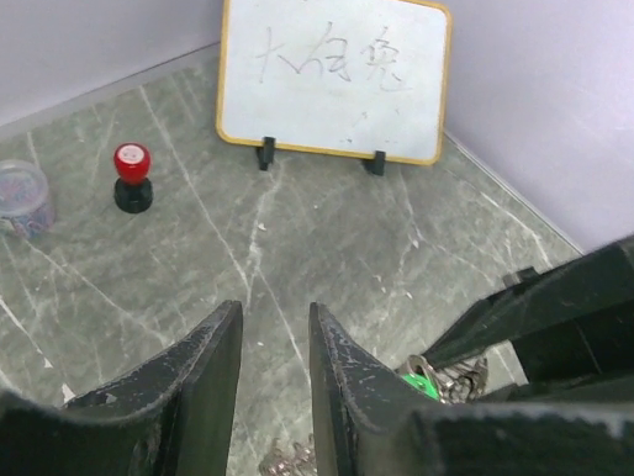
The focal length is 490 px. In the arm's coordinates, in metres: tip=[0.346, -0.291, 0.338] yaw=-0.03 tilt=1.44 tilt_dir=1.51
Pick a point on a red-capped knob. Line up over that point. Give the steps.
Red-capped knob: pixel (132, 158)
Going straight down, the gripper lands at: (204, 470)
Offset right in the image ≈ -0.106 m
Offset up in the image ≈ 0.265 m
Image right, in the arm's axes = (cos(yaw), sin(yaw)) = (cos(-0.03), sin(-0.03)) = (1.000, -0.030)
Image up, in the arm's axes = (-sin(yaw), cos(yaw)) = (0.030, 1.000)
Move = offset right × image right + offset up × image up = -0.106 × (1.000, -0.030) + 0.265 × (0.030, 1.000) = (-0.098, 0.268) m
Target = tip + move = (0.346, -0.291) + (-0.098, 0.268) = (0.248, -0.023) m
Length of the move = √((-0.098)² + 0.268²) = 0.285 m
Lined up before moving (within 0.02 m)? 0.285 ≥ 0.02, so no
